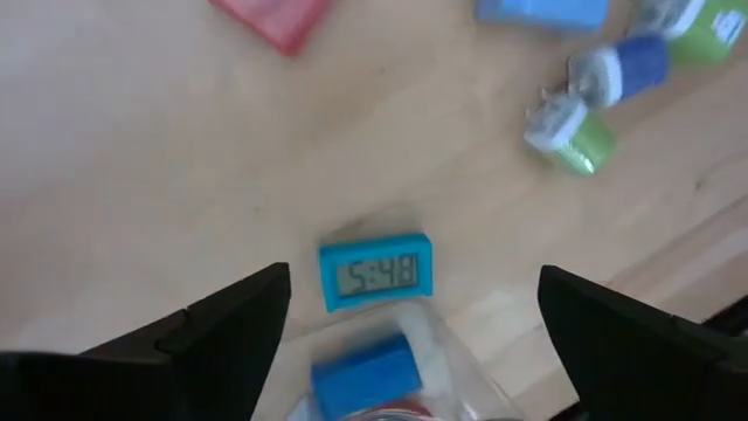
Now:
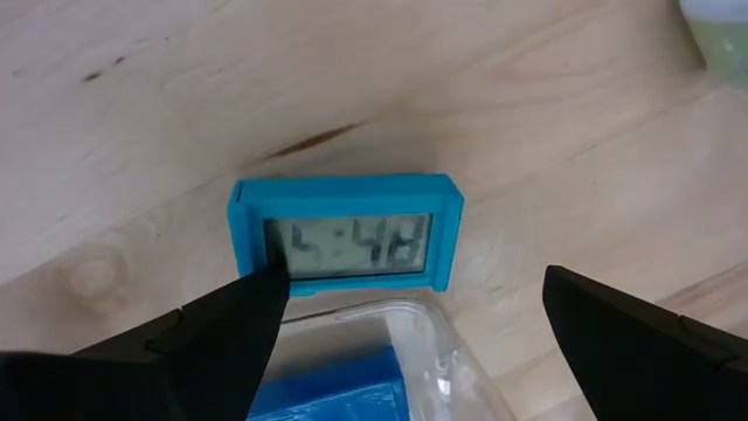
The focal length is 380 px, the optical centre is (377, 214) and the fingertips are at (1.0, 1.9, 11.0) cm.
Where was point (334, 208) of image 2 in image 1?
[368, 256]
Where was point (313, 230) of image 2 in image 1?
[360, 268]
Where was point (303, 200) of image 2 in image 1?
[354, 251]
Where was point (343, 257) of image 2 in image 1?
[375, 281]
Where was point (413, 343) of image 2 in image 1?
[417, 327]
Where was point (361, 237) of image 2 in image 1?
[383, 269]
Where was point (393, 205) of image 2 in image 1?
[396, 251]
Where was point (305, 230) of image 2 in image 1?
[356, 268]
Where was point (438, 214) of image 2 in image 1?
[420, 253]
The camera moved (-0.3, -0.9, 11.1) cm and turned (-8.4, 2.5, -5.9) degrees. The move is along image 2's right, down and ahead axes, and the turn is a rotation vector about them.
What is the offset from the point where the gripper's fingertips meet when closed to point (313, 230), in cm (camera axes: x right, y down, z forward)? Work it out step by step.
Same point in image 1: (360, 268)
Lens distortion: small
Corrected for the turn = (360, 268) rotated by (8.4, -2.5, 5.9) degrees = (341, 209)
Shift in x = 341 - 313 = 28 px
Pixels from centre = 341 - 377 = -36 px
Depth = (focal length · move right - pixels from centre · move ahead) / shift = (380 · (-0.3) - (-36) · 11.1) / 28 = (-114 - (-399.6)) / 28 = 285.6 / 28 = 10.2 cm
Right of the camera = (x - centre x) · depth / focal length = (313 - 377) · 10.2 / 380 = -1.7 cm
Down from the camera = (y - centre y) · depth / focal length = (230 - 214) · 10.2 / 380 = 0.4 cm
Offset = (right, down, depth) - fingertips = (-1.7, 0.4, 10.2) - (1.0, 1.9, 11.0) = (-2.7, -1.5, -0.8) cm
If I closed now, would that point be between the fingertips? maybe
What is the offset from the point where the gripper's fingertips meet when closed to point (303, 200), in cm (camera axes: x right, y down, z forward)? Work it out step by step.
Same point in image 1: (354, 251)
Lens distortion: small
Corrected for the turn = (354, 251) rotated by (8.4, -2.5, 5.9) degrees = (337, 192)
Shift in x = 337 - 303 = 34 px
Pixels from centre = 337 - 377 = -40 px
Depth = (focal length · move right - pixels from centre · move ahead) / shift = (380 · (-0.3) - (-40) · 11.1) / 34 = (-114 - (-444)) / 34 = 330 / 34 = 9.7 cm
Right of the camera = (x - centre x) · depth / focal length = (303 - 377) · 9.7 / 380 = -1.9 cm
Down from the camera = (y - centre y) · depth / focal length = (200 - 214) · 9.7 / 380 = -0.4 cm
Offset = (right, down, depth) - fingertips = (-1.9, -0.4, 9.7) - (1.0, 1.9, 11.0) = (-2.9, -2.3, -1.3) cm
If I closed now, would that point be between the fingertips? no
